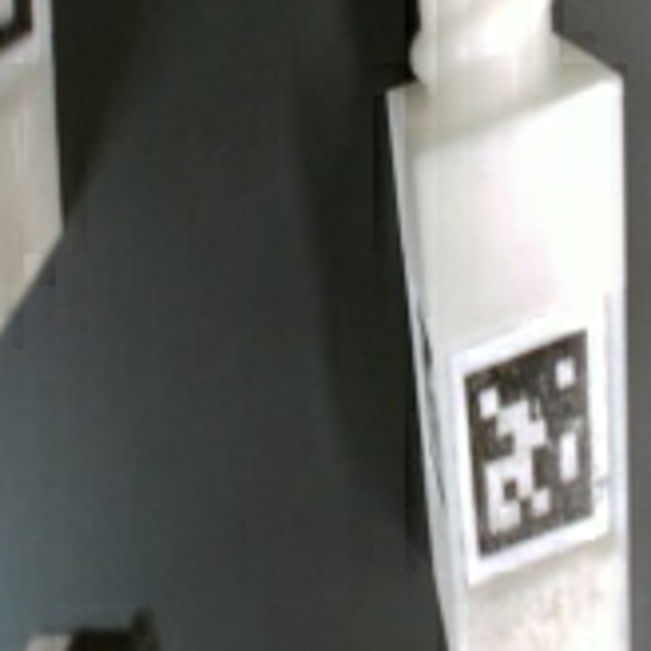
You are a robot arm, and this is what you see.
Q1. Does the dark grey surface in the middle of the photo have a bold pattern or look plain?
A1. It looks plain, with only soft changes in shading.

Q2. closest to cam between pixel <29, 442> and the square marker near <533, 434>?
A2. the square marker near <533, 434>

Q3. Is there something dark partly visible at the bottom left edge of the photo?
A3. Yes, a dark object is partly visible there.

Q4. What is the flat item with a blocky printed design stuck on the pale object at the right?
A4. A fiducial marker tag

Q5. Depth estimate for the spot near <518, 383>, please. Use centimetres.
A5. 9.5 cm

Q6. I'd like the distance from the camera to pixel <236, 109>. Use centimetres.
A6. 11.4 cm

